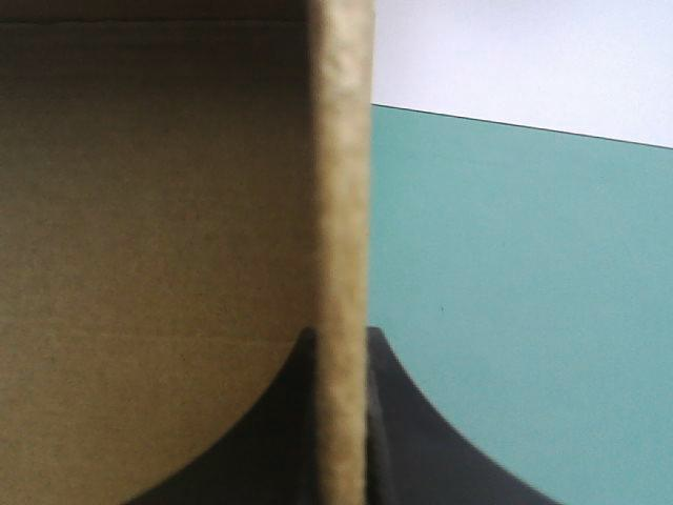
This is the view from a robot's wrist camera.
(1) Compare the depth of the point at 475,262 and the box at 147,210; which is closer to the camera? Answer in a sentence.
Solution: The box at 147,210 is closest.
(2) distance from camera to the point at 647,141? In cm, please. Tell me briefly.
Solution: About 51.5 centimetres from the camera.
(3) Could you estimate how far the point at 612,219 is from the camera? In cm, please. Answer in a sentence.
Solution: The camera is 47.5 centimetres from the point at 612,219.
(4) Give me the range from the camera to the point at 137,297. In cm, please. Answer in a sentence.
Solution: The camera is 17.7 centimetres from the point at 137,297.
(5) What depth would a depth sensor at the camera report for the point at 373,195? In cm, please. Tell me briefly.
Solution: Roughly 51.0 centimetres from the viewpoint.
